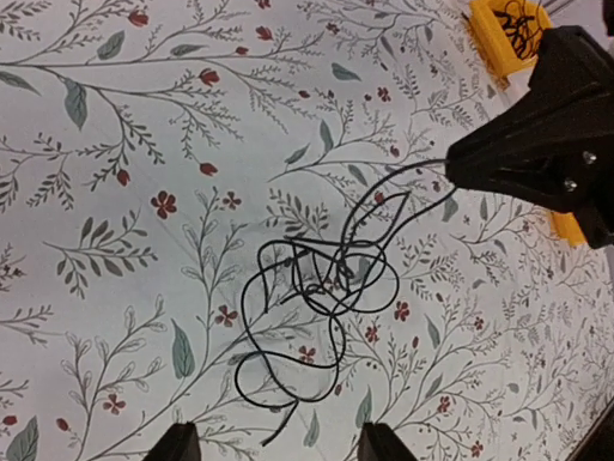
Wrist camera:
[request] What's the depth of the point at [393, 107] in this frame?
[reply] 37.3 cm
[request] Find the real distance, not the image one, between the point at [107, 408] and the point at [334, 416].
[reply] 15.2 cm
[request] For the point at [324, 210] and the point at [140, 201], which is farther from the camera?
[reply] the point at [324, 210]
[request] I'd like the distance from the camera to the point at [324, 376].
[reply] 26.9 cm
